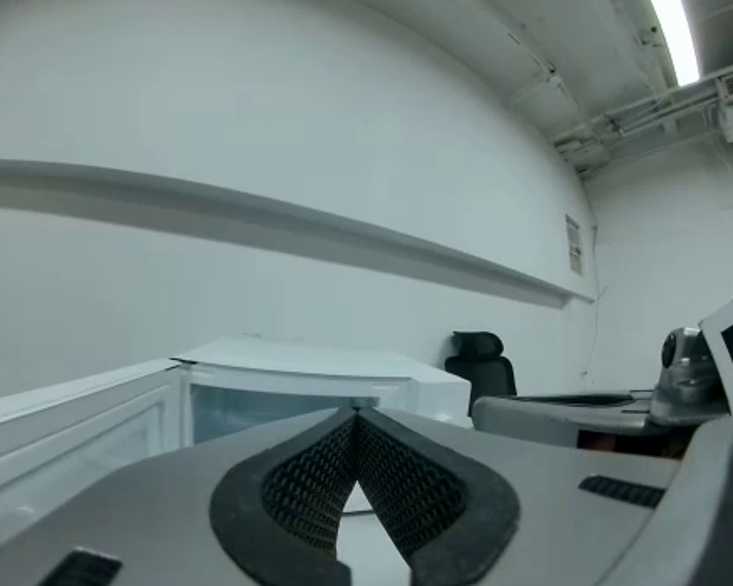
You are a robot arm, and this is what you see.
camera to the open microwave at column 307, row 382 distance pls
34.1 cm.
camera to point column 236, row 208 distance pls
89.9 cm.
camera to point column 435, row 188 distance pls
120.7 cm.
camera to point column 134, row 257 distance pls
71.9 cm.
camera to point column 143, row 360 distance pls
72.4 cm.
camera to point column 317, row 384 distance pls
34.5 cm.
